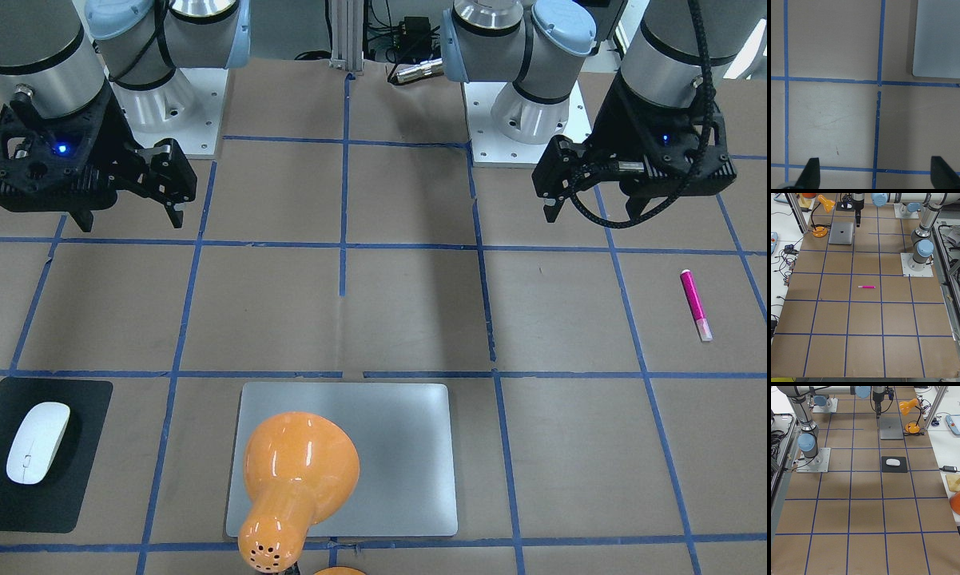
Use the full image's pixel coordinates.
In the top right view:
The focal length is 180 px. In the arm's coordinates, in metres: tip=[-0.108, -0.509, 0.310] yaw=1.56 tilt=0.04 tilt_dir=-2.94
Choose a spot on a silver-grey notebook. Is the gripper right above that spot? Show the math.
Silver-grey notebook: at (949, 40)
Where the gripper would land: (866, 108)
Error right in the image ≈ 0.205 m
Error up in the image ≈ 0.167 m
Image right, in the arm's axes = (cos(yaw), sin(yaw)) = (cos(1.56), sin(1.56)) = (0.011, 1.000)
Image up, in the arm's axes = (-sin(yaw), cos(yaw)) = (-1.000, 0.011)
Move = error right × image right + error up × image up = 0.205 × (0.011, 1.000) + 0.167 × (-1.000, 0.011) = (-0.165, 0.207) m
Target = tip + move = (-0.108, -0.509) + (-0.165, 0.207) = (-0.273, -0.302) m
Length of the move = √((-0.165)² + 0.207²) = 0.265 m
Lined up (within 0.02 m)? 0.265 ≥ 0.02, so no
